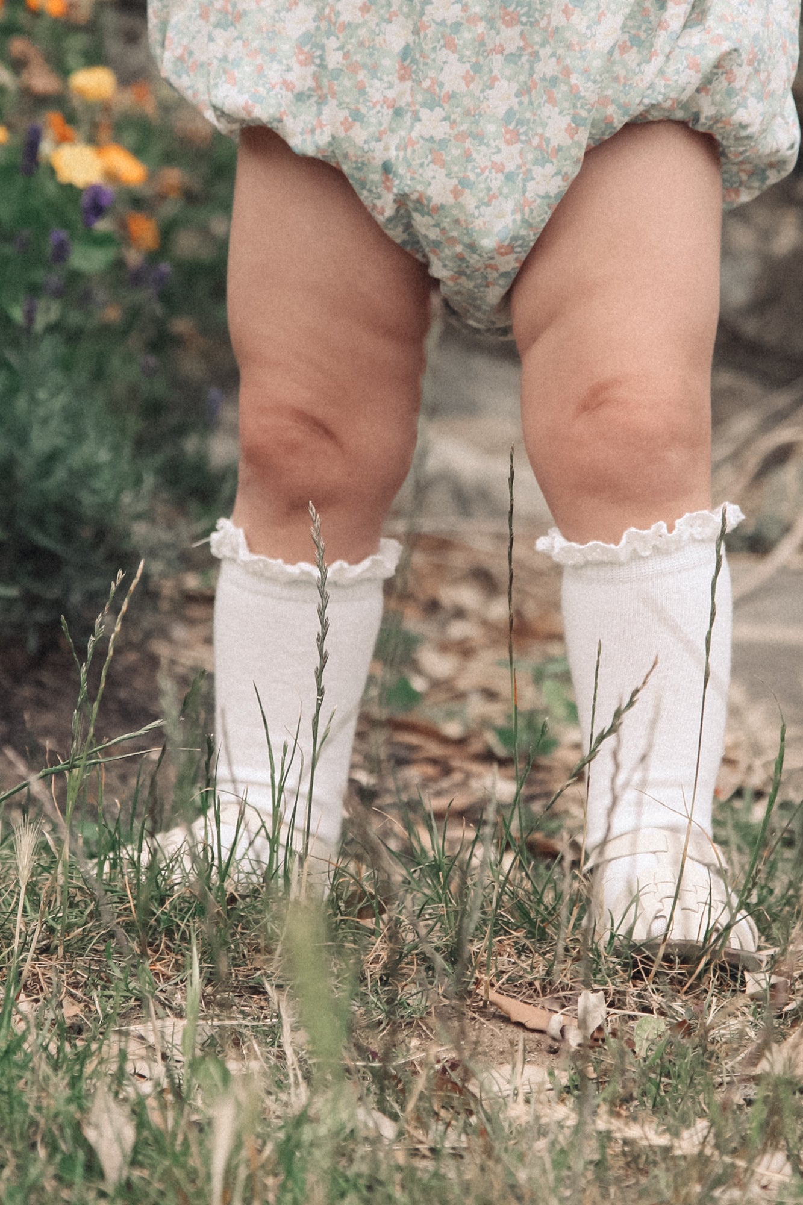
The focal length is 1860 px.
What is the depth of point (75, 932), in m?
0.66
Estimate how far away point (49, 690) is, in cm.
99.7
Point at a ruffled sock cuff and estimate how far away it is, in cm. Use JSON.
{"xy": [641, 538], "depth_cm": 69.1}
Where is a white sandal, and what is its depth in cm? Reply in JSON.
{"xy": [656, 889], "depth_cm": 68.1}
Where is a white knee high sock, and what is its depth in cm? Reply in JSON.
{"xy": [287, 683], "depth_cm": 75.7}
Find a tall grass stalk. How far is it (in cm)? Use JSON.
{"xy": [317, 676], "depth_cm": 59.8}
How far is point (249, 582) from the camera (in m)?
0.76
